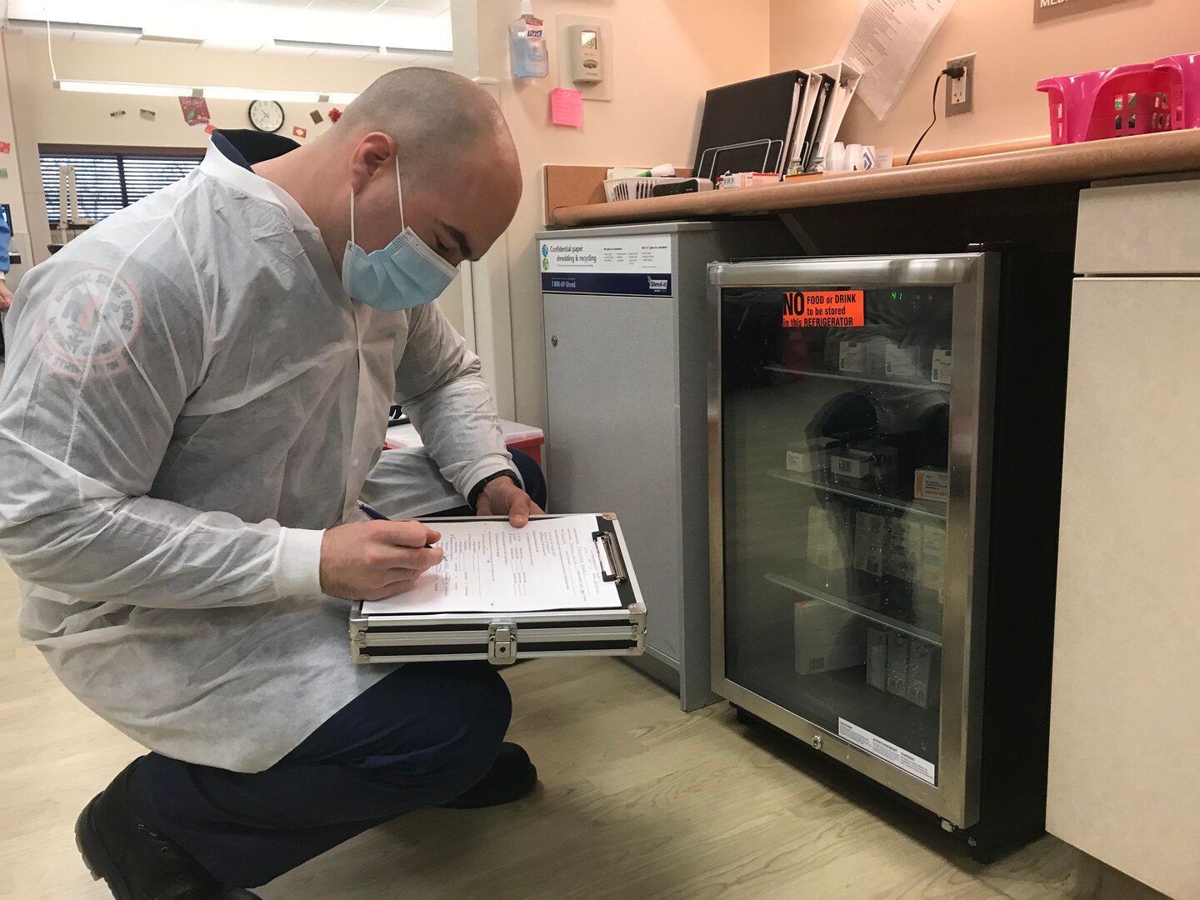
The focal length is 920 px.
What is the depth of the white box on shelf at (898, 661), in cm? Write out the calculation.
Opposite edges: (899, 633), (895, 695)
Physical size ≈ 9.9 cm
Size in the image = √((899 − 895)² + (695 − 633)²) = 62 px
Depth = focal length × physical size ÷ size in the image = 920 × 9.9 ÷ 62 = 146.9 cm
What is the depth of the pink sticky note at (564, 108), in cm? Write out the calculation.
Opposite edges: (565, 88), (565, 128)
Physical size ≈ 8.8 cm
Size in the image = 128 − 88 = 40 px
Depth = focal length × physical size ÷ size in the image = 920 × 8.8 ÷ 40 = 202.4 cm
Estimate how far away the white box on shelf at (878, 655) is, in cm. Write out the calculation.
Opposite edges: (877, 629), (876, 688)
Physical size ≈ 9.7 cm
Size in the image = √((877 − 876)² + (688 − 629)²) = 59 px
Depth = focal length × physical size ÷ size in the image = 920 × 9.7 ÷ 59 = 151.3 cm
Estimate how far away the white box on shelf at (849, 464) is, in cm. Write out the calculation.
Opposite edges: (829, 459), (872, 467)
Physical size ≈ 7.1 cm
Size in the image = √((872 − 829)² + (467 − 459)²) = 44 px
Depth = focal length × physical size ÷ size in the image = 920 × 7.1 ÷ 44 = 148.5 cm
